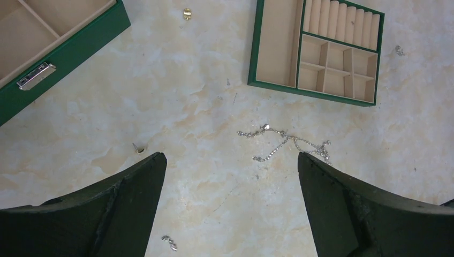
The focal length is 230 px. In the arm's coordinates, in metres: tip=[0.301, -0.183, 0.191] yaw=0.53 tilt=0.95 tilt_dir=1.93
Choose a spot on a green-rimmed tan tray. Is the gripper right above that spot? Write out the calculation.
Green-rimmed tan tray: pixel (310, 91)
Going straight down, the gripper lands at: (200, 149)
Gap right in the picture ≈ 0.159 m
Gap up in the picture ≈ 0.085 m
Picture right, in the arm's axes = (cos(yaw), sin(yaw)) = (cos(0.53), sin(0.53)) = (0.863, 0.506)
Picture up, in the arm's axes = (-sin(yaw), cos(yaw)) = (-0.506, 0.863)
Move = gap right · picture right + gap up · picture up = 0.159 · (0.863, 0.506) + 0.085 · (-0.506, 0.863) = (0.094, 0.154) m
Goal = tip + move = (0.301, -0.183) + (0.094, 0.154) = (0.395, -0.029) m
Distance to move = √(0.094² + 0.154²) = 0.180 m
Lined up (within 0.02 m)? 0.180 ≥ 0.02, so no
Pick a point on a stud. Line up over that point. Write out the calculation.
Stud: pixel (138, 148)
Going straight down, the gripper lands at: (200, 149)
Gap right in the picture ≈ -0.081 m
Gap up in the picture ≈ 0.001 m
Picture right, in the arm's axes = (cos(yaw), sin(yaw)) = (cos(0.53), sin(0.53)) = (0.863, 0.506)
Picture up, in the arm's axes = (-sin(yaw), cos(yaw)) = (-0.506, 0.863)
Move = gap right · picture right + gap up · picture up = -0.081 · (0.863, 0.506) + 0.001 · (-0.506, 0.863) = (-0.070, -0.040) m
Goal = tip + move = (0.301, -0.183) + (-0.070, -0.040) = (0.231, -0.223) m
Distance to move = √((-0.070)² + (-0.040)²) = 0.081 m
Lined up before moving (within 0.02 m)? 0.081 ≥ 0.02, so no
